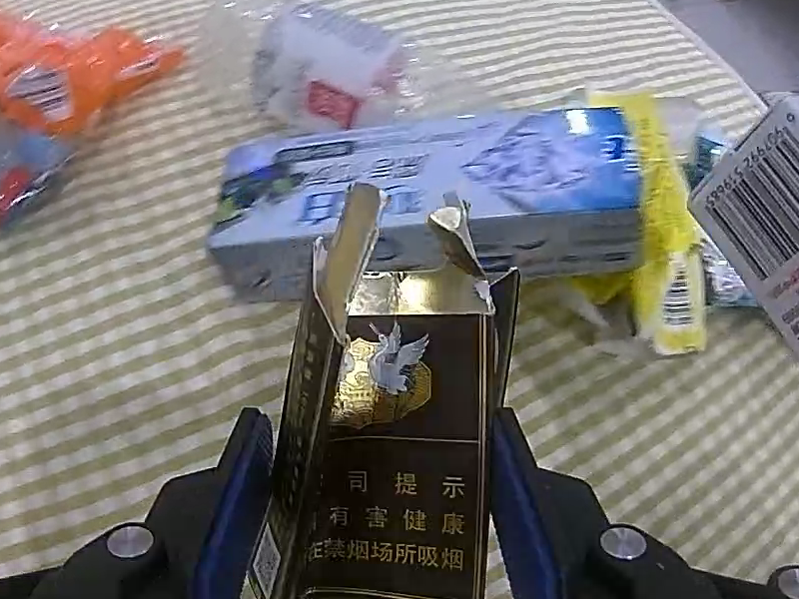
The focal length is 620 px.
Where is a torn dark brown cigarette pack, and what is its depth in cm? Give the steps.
Position in the image: (374, 534)
Opposite edges: (284, 403), (487, 425)
Size in the image = √((487 - 284)² + (425 - 403)²) = 204 px
Physical size ≈ 3.7 cm
Distance from the camera = focal length · physical size / size in the image = 620 · 3.7 / 204 = 11.2 cm
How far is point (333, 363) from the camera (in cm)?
10.7
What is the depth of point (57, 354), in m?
0.20
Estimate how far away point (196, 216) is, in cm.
24.2
